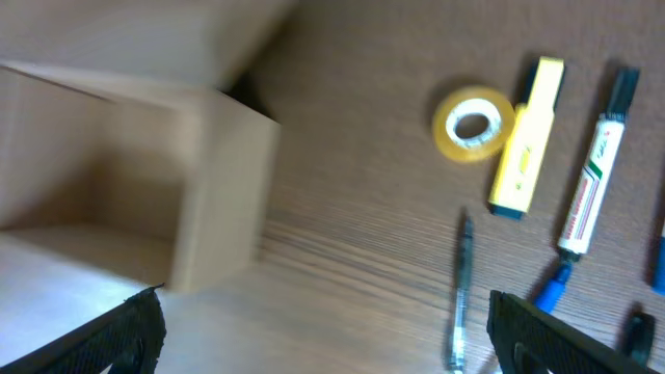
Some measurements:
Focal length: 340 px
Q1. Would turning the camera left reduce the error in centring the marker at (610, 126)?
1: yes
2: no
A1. 2

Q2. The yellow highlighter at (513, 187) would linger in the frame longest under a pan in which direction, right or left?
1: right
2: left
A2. 1

